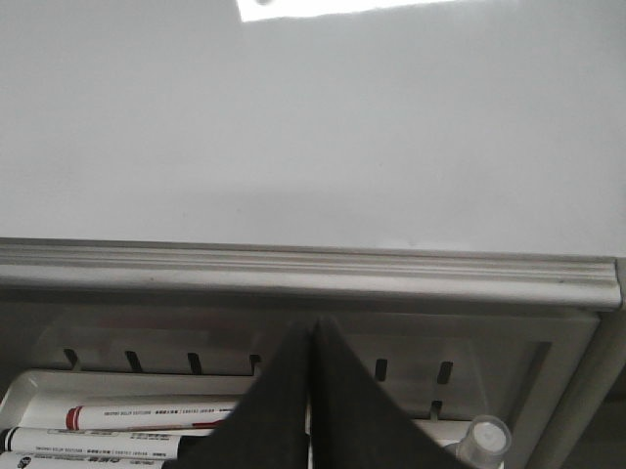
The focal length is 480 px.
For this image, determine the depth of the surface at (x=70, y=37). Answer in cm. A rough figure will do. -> 21 cm
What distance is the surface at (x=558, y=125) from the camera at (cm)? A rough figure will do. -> 19 cm
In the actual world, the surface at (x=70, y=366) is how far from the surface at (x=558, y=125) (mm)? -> 318 mm
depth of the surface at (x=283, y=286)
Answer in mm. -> 187 mm
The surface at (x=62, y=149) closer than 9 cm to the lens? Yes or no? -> no
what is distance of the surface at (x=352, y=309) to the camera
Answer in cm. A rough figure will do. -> 20 cm
